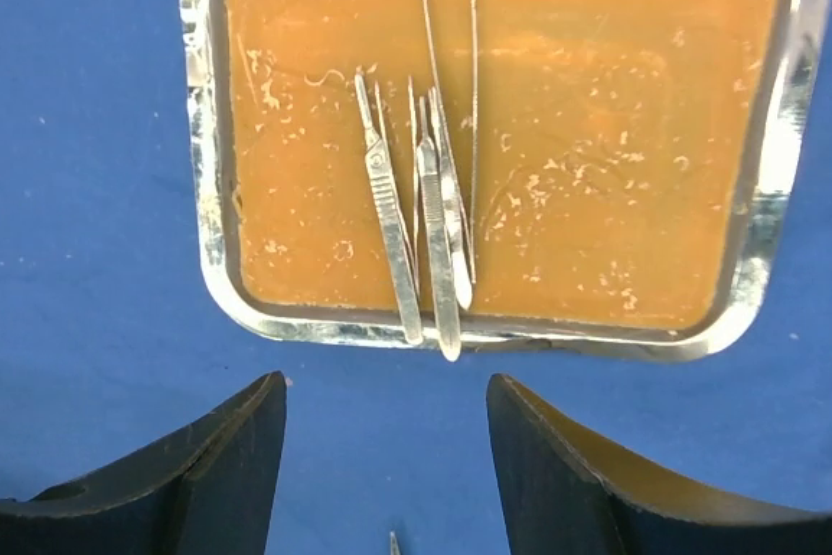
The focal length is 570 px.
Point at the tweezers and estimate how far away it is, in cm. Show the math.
Pixel: (403, 263)
Opposite edges: (360, 69), (419, 344)
Size in pixels = √((419 - 360)² + (344 - 69)²) = 281 px
True size ≈ 12.8 cm
Depth = focal length × true size / size in pixels = 570 × 12.8 / 281 = 26.0 cm
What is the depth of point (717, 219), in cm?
24.9
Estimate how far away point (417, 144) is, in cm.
25.5
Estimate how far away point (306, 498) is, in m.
0.33
